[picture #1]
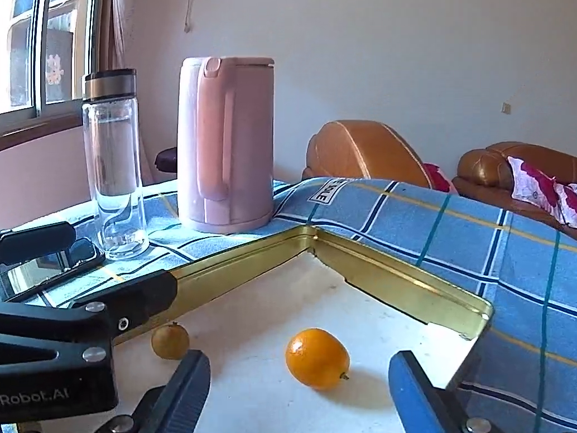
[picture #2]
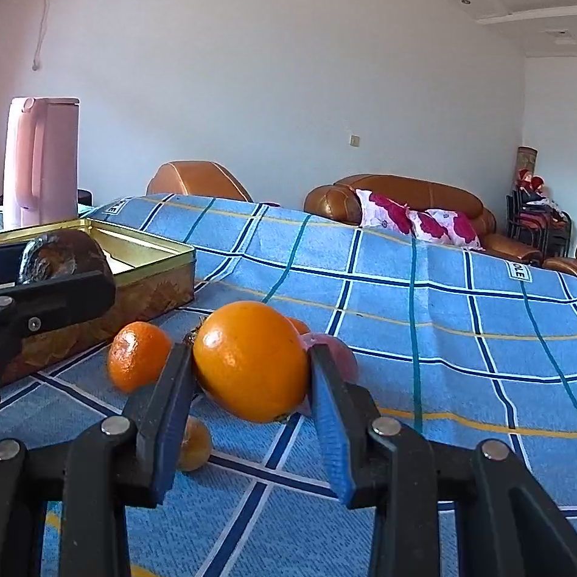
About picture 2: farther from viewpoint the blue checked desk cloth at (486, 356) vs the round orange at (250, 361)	the blue checked desk cloth
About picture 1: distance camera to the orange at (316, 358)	7.7 inches
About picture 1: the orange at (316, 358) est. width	1.6 inches
